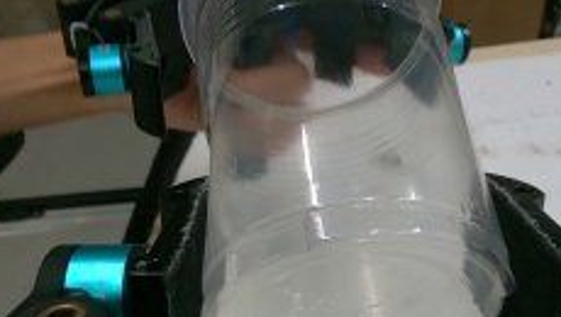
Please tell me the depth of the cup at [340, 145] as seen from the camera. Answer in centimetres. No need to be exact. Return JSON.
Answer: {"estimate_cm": 8}
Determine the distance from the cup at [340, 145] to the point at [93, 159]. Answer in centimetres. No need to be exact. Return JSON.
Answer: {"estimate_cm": 169}
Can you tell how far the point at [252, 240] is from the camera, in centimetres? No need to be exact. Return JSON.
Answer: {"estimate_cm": 8}
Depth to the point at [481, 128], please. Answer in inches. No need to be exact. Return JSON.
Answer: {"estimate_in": 17}
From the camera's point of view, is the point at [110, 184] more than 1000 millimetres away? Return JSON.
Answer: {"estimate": true}
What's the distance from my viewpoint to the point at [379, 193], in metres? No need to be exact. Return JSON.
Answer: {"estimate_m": 0.08}
